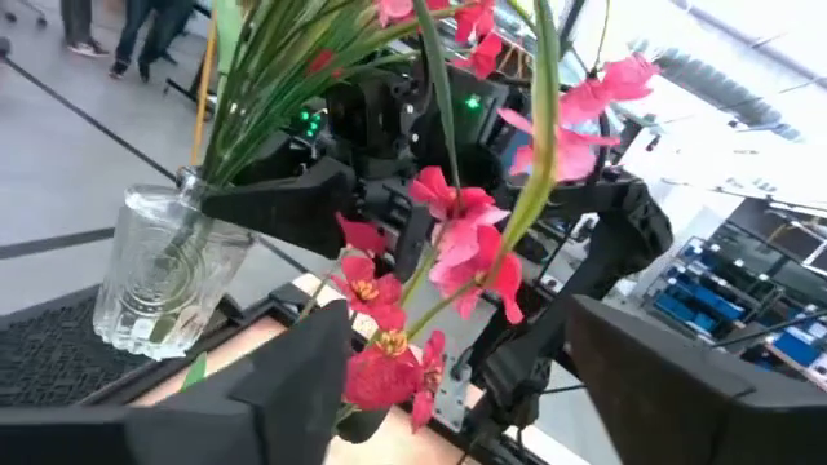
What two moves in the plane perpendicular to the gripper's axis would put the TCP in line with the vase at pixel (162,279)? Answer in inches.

5.7 left and 1.6 down

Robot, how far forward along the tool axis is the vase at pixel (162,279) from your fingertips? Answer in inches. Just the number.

4.0

